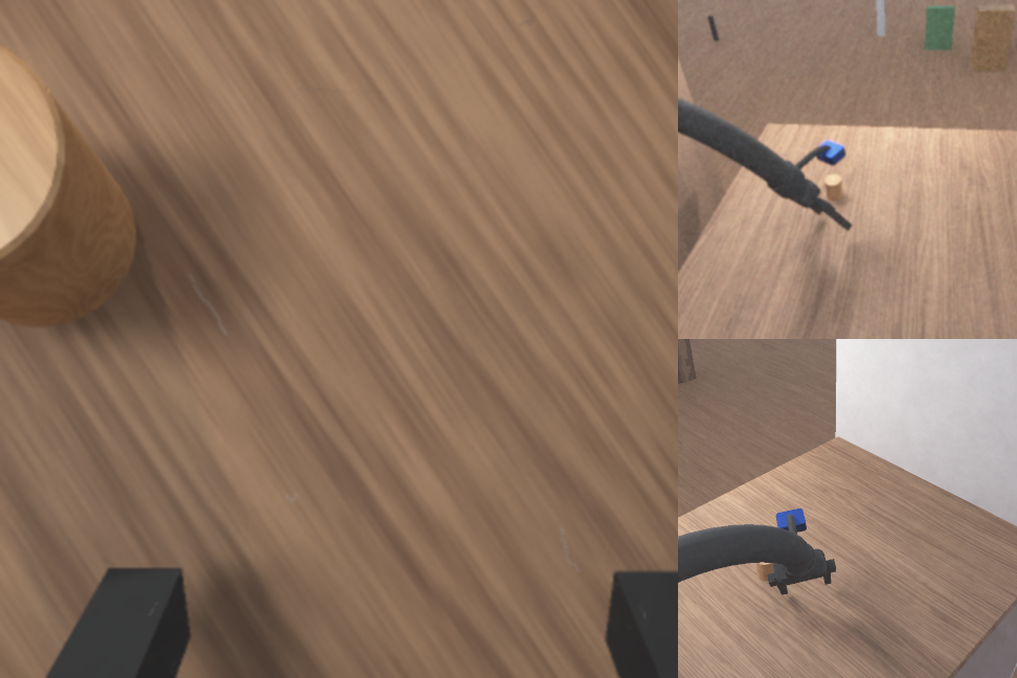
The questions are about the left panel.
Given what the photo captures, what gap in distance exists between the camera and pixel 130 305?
164mm

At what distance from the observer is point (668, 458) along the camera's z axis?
0.542ft

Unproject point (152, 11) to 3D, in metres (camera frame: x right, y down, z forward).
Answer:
(-0.043, -0.075, 0.173)

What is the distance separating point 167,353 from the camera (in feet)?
0.535

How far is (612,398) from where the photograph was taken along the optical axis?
0.546 ft

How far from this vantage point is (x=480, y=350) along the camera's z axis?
0.546 feet

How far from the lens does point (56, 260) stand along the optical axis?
0.422 ft

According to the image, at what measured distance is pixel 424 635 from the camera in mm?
158

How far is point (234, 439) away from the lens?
16.1 cm

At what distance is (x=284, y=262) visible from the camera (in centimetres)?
16.7
